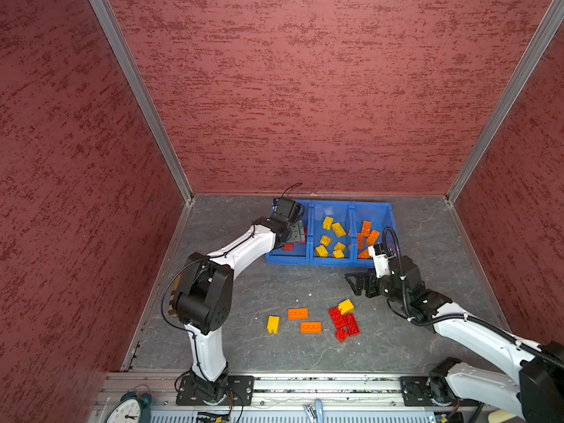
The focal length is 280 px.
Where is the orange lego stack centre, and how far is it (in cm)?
(305, 327), 86.8 cm
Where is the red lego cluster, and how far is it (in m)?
(345, 324), 0.863 m
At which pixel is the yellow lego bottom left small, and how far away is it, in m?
(273, 323), 0.859 m
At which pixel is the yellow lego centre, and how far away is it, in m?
(346, 307), 0.891 m
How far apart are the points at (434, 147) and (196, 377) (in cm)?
108.0
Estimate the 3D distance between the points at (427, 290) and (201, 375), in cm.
56.4
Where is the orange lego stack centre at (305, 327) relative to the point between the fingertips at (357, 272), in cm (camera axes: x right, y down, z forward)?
-15.9, 17.5, 1.4
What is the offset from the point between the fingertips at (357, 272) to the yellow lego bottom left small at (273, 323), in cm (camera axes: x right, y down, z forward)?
-25.9, 15.8, 0.5
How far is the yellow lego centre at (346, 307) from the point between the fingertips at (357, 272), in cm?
12.6
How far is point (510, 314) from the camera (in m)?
0.93
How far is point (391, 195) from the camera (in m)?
1.27
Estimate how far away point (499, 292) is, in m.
0.99
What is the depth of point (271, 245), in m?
0.67
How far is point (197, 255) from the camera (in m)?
0.53
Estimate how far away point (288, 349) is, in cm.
83.6
